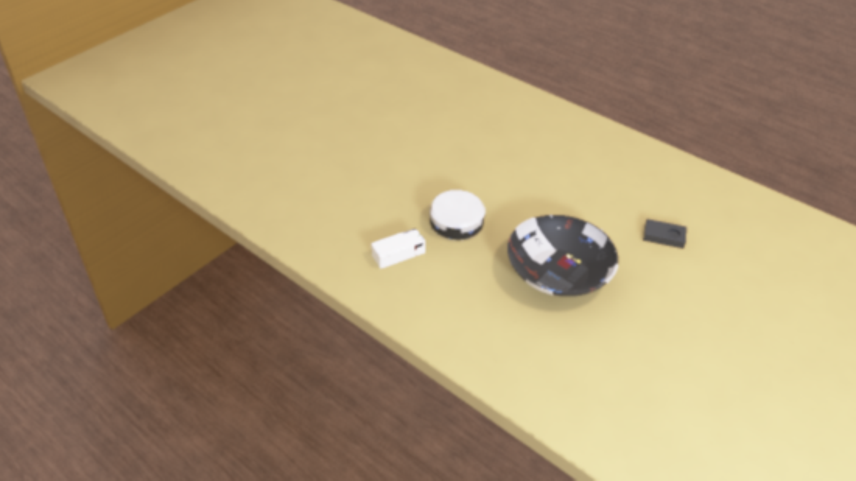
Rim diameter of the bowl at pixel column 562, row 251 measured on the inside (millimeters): 153
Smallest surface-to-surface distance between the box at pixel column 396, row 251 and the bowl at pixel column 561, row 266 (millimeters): 123
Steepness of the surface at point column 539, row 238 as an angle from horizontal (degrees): 42
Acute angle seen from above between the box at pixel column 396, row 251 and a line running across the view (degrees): 28
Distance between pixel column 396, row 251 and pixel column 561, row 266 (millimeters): 245
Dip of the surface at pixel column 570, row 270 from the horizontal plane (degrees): 0
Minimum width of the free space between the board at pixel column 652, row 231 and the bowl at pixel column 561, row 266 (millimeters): 78
